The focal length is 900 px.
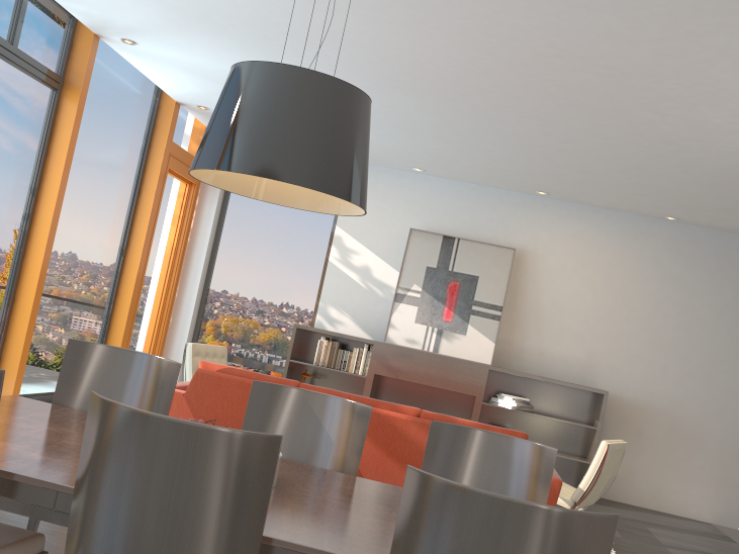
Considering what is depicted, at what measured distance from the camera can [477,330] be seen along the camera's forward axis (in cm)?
981

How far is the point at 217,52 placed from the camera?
712cm

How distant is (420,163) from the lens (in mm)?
9760

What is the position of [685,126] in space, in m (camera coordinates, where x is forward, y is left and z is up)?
(6.44, -2.26, 1.07)

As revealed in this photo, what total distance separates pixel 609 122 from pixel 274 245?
487cm

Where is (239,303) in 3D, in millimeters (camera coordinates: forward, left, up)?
(10564, 1538, -317)

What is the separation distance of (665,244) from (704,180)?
218 cm

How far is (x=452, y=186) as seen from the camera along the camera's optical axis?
1030cm

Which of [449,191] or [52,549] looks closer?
[52,549]

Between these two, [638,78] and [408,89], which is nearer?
[638,78]

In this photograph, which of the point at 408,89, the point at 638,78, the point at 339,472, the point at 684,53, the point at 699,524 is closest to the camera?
the point at 339,472

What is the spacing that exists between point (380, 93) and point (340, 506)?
5130mm

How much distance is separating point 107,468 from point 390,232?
8440 mm

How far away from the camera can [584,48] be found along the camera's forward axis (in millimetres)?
5340

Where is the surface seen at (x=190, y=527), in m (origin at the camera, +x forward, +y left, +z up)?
(1.96, 0.40, -0.55)

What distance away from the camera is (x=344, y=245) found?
10395mm

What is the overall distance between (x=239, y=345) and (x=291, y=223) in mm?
1556

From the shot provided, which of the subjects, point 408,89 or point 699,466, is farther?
point 699,466

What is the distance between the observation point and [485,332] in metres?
9.80

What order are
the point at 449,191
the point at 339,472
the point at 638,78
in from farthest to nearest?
the point at 449,191 → the point at 638,78 → the point at 339,472

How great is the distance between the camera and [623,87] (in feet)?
19.3

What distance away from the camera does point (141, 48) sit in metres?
7.49

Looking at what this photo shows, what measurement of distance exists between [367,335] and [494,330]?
1475 mm
